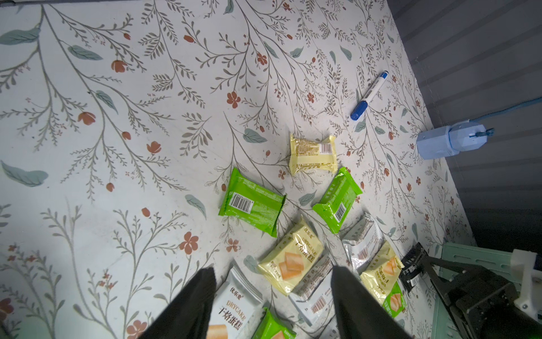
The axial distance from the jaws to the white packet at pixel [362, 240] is 14.2 centimetres.
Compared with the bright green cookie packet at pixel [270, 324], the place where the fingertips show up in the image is higher.
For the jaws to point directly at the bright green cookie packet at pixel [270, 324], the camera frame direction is down.
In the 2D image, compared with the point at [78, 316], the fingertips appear higher.
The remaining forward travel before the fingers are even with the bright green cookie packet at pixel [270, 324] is 5.5 centimetres.
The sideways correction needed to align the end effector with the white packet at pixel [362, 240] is 13.5 centimetres right.
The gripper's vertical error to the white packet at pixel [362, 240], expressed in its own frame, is 12.6 centimetres down.
